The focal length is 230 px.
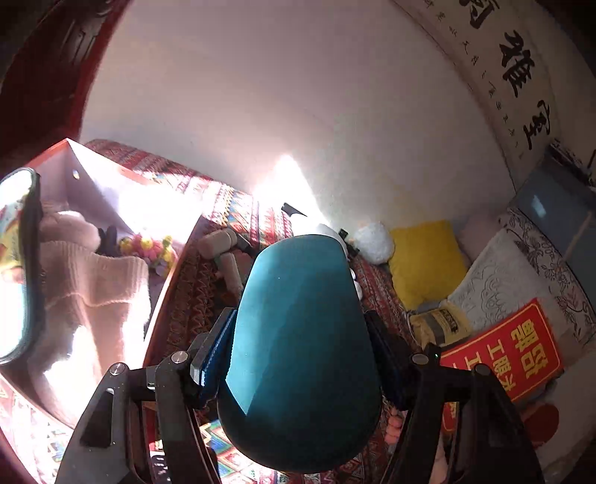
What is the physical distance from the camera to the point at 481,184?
807 millimetres

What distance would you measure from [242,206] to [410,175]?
24.43 inches

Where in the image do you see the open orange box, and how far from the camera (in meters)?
(174, 260), 0.225 meters

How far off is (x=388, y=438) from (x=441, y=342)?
551 millimetres

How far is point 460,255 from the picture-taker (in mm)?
826

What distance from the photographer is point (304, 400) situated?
0.221ft

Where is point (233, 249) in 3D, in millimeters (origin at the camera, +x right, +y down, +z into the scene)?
(-134, -4, 467)

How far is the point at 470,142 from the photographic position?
2.182 feet

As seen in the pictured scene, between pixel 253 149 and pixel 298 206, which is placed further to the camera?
pixel 298 206

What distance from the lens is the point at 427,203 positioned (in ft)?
2.834

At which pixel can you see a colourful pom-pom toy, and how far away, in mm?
(148, 249), 265 mm

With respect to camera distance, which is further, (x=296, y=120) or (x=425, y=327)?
(x=425, y=327)

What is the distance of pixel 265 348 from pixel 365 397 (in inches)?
1.69

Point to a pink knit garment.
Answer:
[93,290]

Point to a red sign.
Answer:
(510, 353)

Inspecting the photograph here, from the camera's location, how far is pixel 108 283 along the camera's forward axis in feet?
0.599

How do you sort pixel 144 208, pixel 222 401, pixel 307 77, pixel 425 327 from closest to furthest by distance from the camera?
pixel 222 401 → pixel 144 208 → pixel 307 77 → pixel 425 327

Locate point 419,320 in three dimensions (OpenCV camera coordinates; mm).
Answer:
(459, 260, 754)

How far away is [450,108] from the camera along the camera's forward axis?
573 mm

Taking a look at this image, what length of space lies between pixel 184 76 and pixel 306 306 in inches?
27.98

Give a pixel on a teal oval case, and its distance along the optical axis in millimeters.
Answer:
[301, 353], 79 millimeters

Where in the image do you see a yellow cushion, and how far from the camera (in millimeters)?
[425, 260], 836 millimeters

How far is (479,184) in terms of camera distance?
2.640ft
